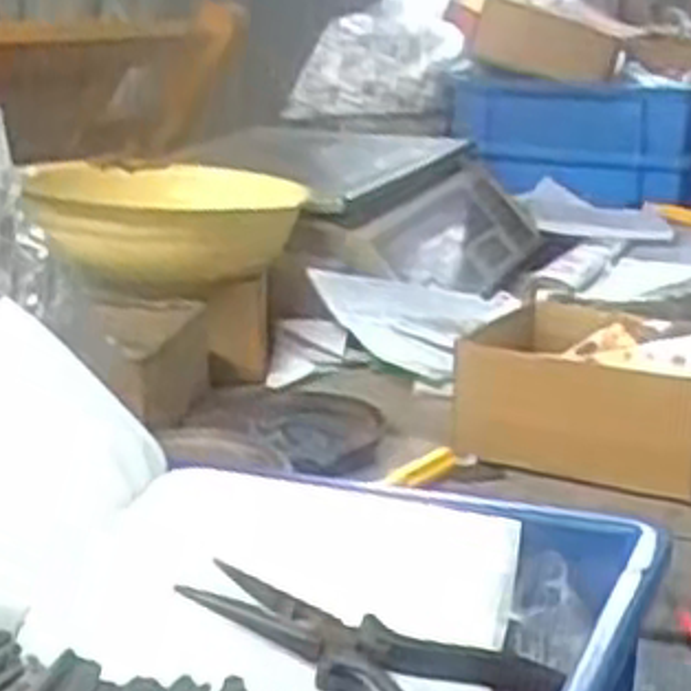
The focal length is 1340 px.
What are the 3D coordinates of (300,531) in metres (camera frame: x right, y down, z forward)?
(-0.018, 0.073, 0.527)

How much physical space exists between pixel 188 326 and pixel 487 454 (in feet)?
0.631

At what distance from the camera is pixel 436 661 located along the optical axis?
492 millimetres

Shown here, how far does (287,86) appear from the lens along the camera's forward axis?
1.436 metres

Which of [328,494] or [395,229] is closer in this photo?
[328,494]

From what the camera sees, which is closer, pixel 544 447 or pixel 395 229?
pixel 544 447

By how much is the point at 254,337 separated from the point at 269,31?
577mm

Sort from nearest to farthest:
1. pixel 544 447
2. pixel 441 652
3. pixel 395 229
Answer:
pixel 441 652 < pixel 544 447 < pixel 395 229

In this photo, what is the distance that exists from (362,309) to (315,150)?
416mm

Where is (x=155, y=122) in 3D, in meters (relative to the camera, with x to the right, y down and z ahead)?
(-0.163, -0.191, 1.185)

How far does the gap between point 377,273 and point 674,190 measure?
1.784 ft

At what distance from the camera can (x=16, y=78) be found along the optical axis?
1080 millimetres

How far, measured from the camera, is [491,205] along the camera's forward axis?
1.216 metres

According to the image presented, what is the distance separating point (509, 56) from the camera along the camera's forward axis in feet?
4.570

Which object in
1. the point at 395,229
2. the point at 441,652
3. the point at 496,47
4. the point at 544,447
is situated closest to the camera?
the point at 441,652

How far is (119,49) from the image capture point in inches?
43.39

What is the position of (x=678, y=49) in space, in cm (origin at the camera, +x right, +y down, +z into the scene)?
(35.7, -31.6, 143.6)

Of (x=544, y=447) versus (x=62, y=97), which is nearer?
(x=544, y=447)

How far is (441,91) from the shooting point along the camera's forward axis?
4.643 ft

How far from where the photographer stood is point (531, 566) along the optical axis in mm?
512

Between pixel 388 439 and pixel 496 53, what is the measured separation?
71.3 cm

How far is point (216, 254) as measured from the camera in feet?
2.825

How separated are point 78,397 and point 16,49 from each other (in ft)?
1.966
